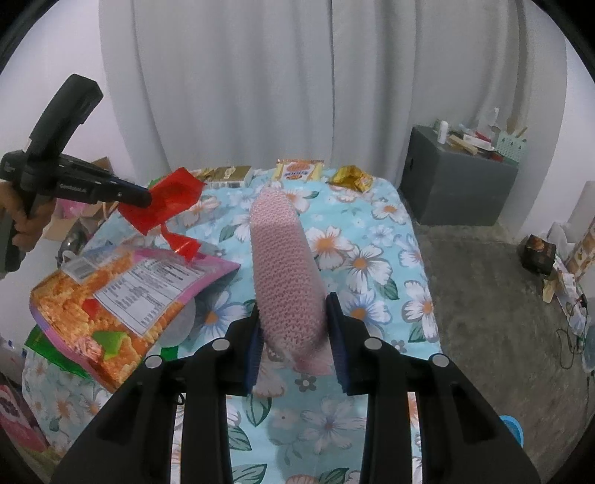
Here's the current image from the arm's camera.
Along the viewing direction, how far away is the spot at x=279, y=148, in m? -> 1.010 m
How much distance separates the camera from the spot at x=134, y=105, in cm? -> 78.5 cm
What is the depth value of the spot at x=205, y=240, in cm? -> 28.9 cm
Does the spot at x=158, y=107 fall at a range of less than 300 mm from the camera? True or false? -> false
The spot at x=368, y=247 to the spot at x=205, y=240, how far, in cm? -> 20.8 cm
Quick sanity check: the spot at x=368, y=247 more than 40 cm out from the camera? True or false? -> false
